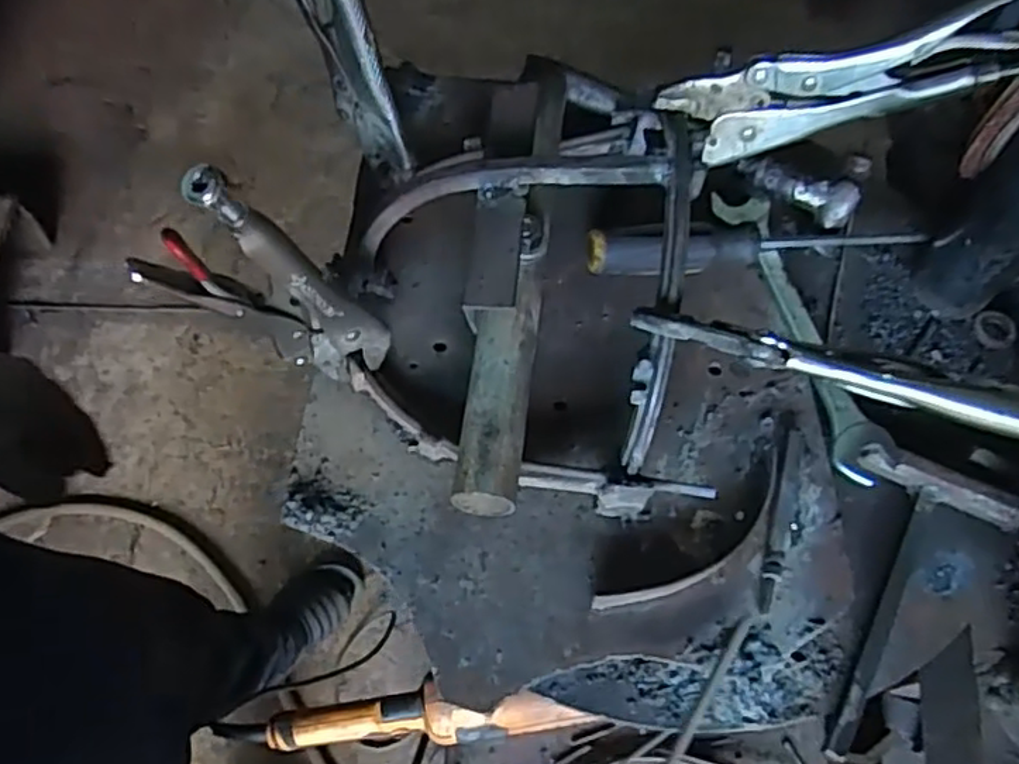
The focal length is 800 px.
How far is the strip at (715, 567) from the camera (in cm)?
42.2
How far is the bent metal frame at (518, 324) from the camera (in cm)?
41.2
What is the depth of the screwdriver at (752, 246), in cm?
50.1
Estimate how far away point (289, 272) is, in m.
0.344
